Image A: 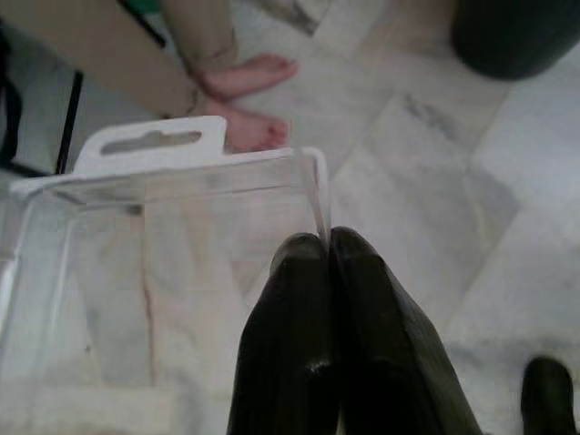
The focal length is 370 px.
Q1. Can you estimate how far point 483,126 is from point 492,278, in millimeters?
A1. 304

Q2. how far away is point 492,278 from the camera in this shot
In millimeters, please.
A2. 648

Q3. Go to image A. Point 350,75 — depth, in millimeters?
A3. 818

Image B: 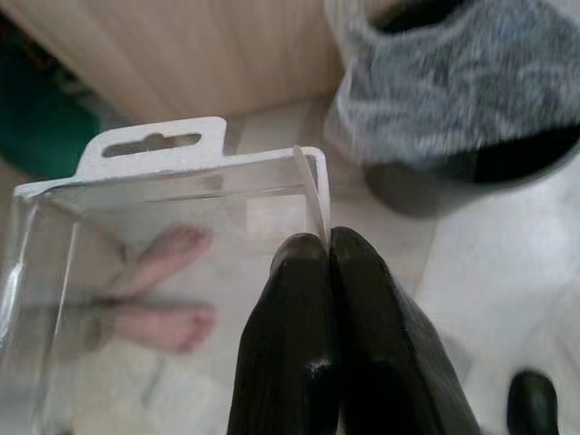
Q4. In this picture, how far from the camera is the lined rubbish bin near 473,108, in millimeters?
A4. 450

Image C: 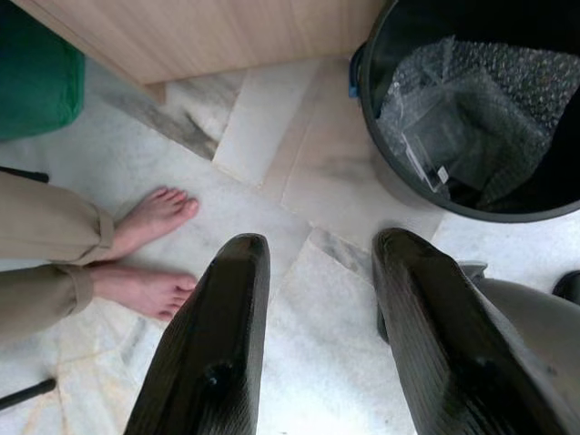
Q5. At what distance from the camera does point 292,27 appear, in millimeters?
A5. 543

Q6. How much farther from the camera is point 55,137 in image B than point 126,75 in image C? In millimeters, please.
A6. 227

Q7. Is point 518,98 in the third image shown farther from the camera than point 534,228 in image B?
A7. No.

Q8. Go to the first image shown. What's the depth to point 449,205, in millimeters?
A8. 689

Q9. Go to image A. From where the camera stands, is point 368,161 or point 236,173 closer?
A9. point 236,173

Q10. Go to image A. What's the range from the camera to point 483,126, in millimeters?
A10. 734

